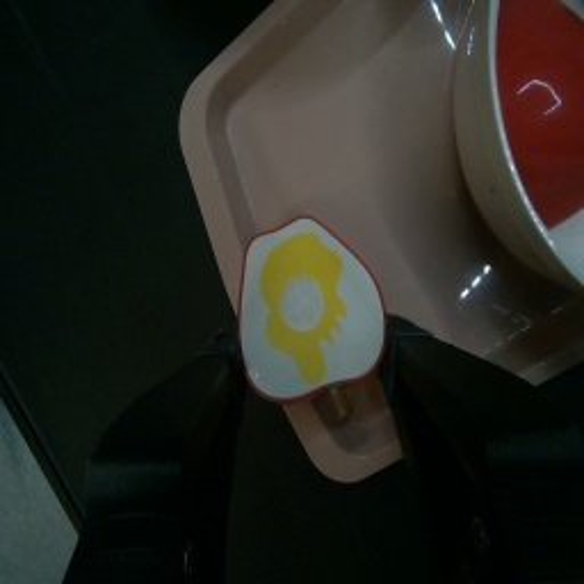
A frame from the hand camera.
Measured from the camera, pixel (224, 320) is 172 mm away.
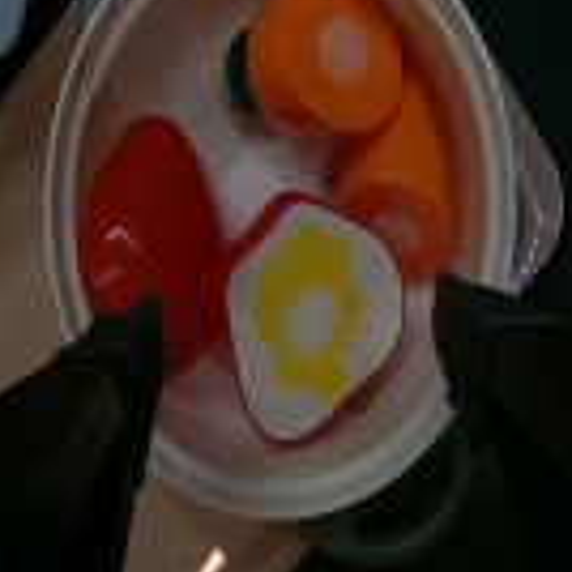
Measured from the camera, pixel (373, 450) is 172 mm away.
